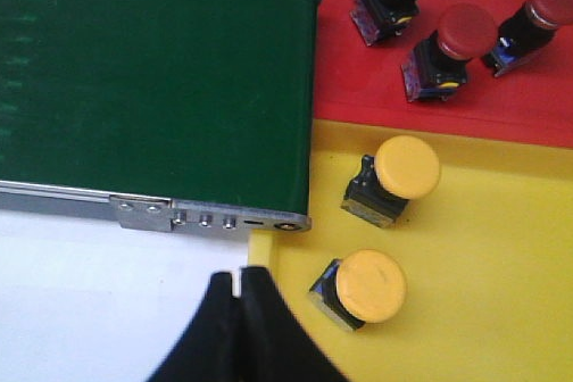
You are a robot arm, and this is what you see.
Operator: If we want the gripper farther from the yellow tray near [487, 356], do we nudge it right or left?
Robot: left
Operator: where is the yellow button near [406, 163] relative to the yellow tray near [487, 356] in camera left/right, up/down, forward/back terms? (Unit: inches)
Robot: left by 2.5 inches, then up by 4.9 inches, then back by 1.6 inches
